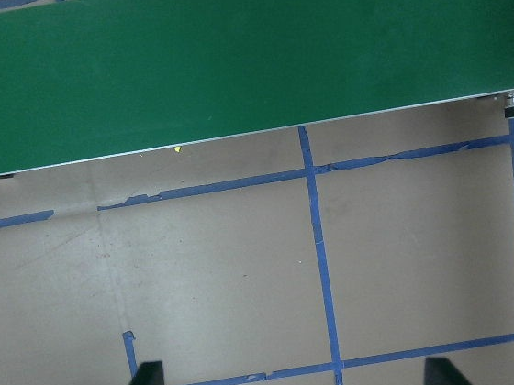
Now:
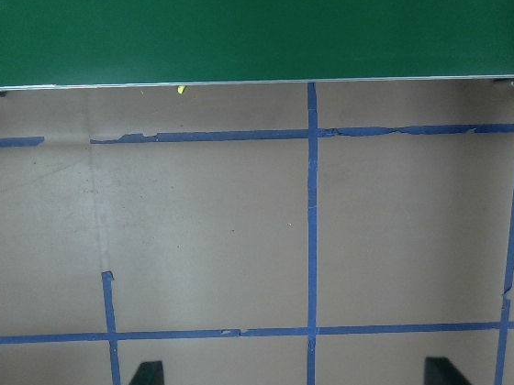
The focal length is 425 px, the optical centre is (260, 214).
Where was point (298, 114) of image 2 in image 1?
[293, 155]
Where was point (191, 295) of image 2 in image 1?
[212, 345]
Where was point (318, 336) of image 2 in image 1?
[343, 370]
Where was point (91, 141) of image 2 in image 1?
[98, 208]
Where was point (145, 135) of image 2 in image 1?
[149, 195]
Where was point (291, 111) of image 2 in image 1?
[285, 153]
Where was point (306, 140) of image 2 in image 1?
[304, 179]
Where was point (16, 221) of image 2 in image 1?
[34, 294]
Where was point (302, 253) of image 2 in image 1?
[316, 289]
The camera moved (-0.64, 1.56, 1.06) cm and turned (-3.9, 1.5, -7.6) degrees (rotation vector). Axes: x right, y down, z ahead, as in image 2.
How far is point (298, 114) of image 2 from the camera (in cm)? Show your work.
In image 1: (293, 155)
Lens distortion: small
Without the rotation = (293, 155) rotated by (3.9, -1.5, 7.6) degrees = (292, 130)
Disparity in y = 130 − 114 = 16 px
Pixels from centre = 130 − 214 = -84 px
Depth = (focal length × move down − pixels from centre × move ahead) / disparity = (425 × 1.56 − (-84) × 1.06) / 16 = (663 − (-89.04)) / 16 = 752.04 / 16 = 47.0 cm
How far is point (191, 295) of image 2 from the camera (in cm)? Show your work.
In image 1: (212, 345)
Lens distortion: small
Without the rotation = (212, 345) rotated by (3.9, -1.5, 7.6) degrees = (187, 306)
Disparity in y = 306 − 295 = 11 px
Pixels from centre = 306 − 214 = 92 px
Depth = (focal length × move down − pixels from centre × move ahead) / disparity = (425 × 1.56 − 92 × 1.06) / 11 = (663 − 97.52) / 11 = 565.48 / 11 = 51.4 cm
